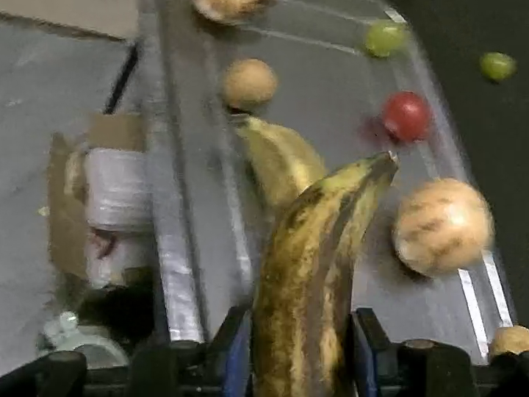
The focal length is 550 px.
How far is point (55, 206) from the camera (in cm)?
67.6
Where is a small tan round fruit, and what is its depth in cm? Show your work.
Pixel: (444, 229)
Endpoints: (393, 241), (489, 210)
Apparent span = √((489 − 393)² + (241 − 210)²) = 101 px
Real span ≈ 5.4 cm
Depth = focal length × real span ÷ apparent span = 550 × 5.4 ÷ 101 = 29.4 cm
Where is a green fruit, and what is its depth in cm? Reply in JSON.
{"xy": [497, 66], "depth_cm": 43.9}
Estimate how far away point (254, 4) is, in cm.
28.2
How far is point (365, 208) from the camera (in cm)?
16.7
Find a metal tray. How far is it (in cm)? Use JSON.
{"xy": [211, 223], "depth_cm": 24.7}
